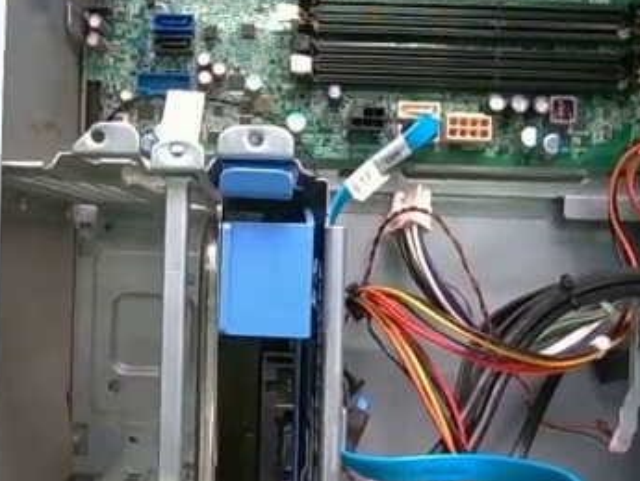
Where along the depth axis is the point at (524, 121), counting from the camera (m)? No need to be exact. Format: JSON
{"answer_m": 0.31}
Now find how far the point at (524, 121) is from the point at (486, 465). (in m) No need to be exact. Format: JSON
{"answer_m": 0.16}
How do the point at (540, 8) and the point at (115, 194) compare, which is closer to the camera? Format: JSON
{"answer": "point at (115, 194)"}
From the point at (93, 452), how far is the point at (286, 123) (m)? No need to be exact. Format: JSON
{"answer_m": 0.16}
